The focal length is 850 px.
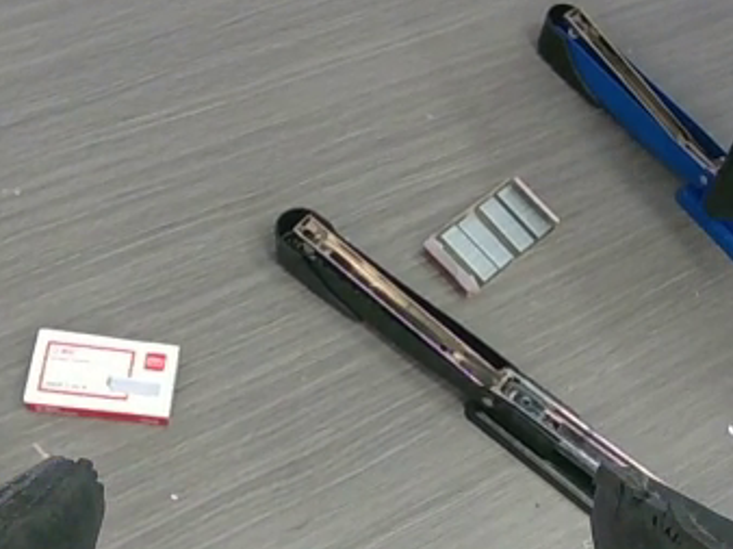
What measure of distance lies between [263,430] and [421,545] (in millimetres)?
98

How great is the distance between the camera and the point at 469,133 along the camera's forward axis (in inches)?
20.88

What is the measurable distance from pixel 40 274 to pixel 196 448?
0.123 metres

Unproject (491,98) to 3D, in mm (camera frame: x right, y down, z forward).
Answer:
(77, -108, 546)

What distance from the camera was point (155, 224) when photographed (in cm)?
46.6

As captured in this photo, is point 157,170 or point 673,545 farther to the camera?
point 157,170

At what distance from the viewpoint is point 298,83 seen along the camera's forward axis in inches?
20.65

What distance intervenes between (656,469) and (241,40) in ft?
1.138

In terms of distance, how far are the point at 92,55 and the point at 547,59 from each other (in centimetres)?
28.1

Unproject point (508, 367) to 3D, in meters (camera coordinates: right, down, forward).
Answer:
(0.073, 0.048, 0.436)

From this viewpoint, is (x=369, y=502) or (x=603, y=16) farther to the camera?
(x=603, y=16)

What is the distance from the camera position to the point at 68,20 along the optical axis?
20.31 inches

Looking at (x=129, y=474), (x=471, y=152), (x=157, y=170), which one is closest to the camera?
(x=129, y=474)

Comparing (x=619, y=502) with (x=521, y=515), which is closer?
(x=619, y=502)

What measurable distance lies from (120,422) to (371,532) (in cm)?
13.6

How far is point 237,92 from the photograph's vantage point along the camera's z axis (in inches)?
20.24

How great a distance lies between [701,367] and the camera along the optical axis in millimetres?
485

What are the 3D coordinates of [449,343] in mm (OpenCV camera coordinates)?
(43, 36, 438)

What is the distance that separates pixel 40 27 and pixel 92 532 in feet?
1.430

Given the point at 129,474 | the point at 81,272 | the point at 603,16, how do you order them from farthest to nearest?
the point at 603,16 → the point at 81,272 → the point at 129,474

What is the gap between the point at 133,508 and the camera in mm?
396

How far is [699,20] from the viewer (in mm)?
609

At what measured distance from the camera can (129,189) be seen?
47.3 cm
